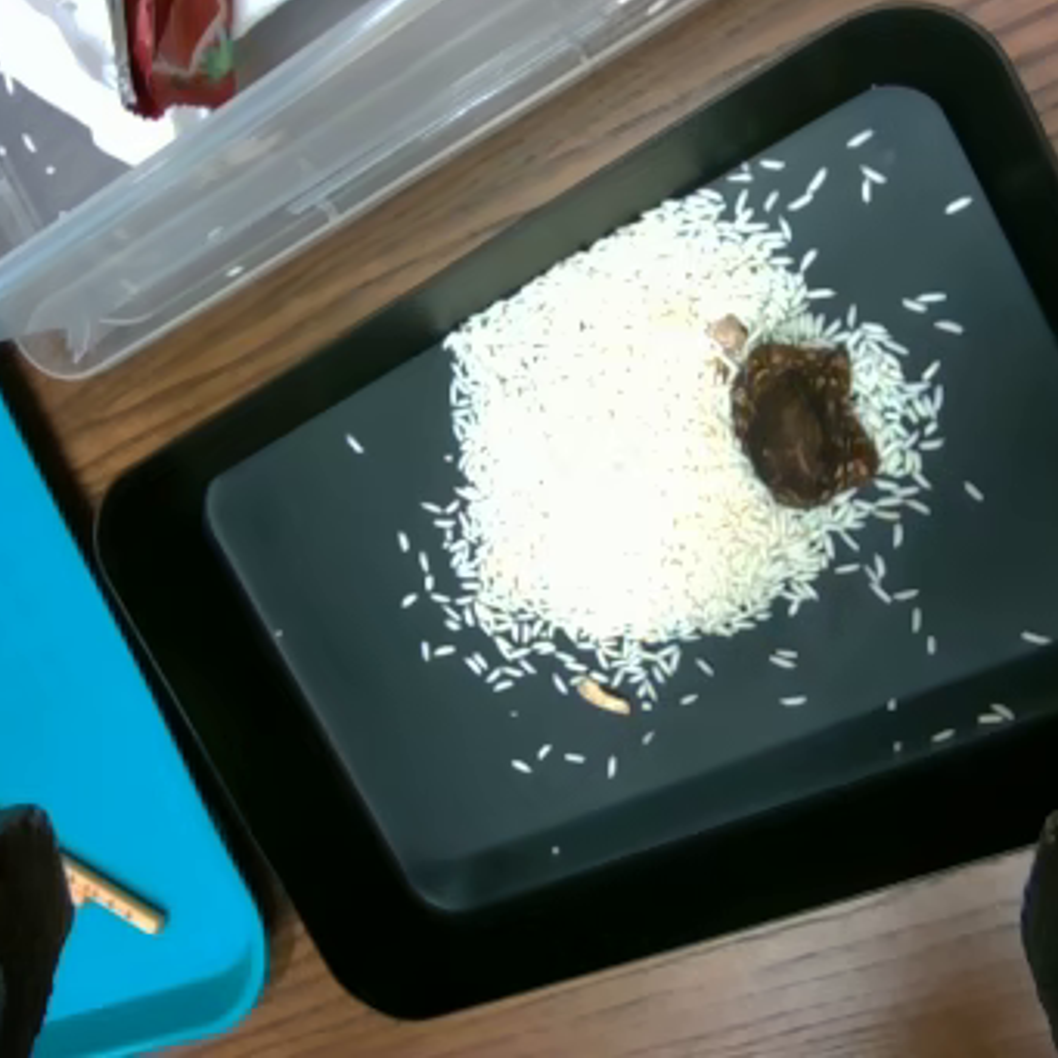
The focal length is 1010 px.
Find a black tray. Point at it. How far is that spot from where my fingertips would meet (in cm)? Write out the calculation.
Where the fingertips would meet: pixel (538, 866), depth ≈ 9.5 cm
Black tray: pixel (482, 882), depth ≈ 33.2 cm
Forward = object depth - fingertip depth = 33.2 - 9.5 = 23.7 cm
Right of the fingertips ≈ -1.9 cm
Down from the fingertips ≈ 9.3 cm
Straight-line distance = sqrt(forward^2 + right^2 + down^2) = sqrt(23.7^2 + (-1.9)^2 + 9.3^2) = 25.5 cm
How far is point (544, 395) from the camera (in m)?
0.28
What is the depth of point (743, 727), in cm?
29.2
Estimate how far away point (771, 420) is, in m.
0.26
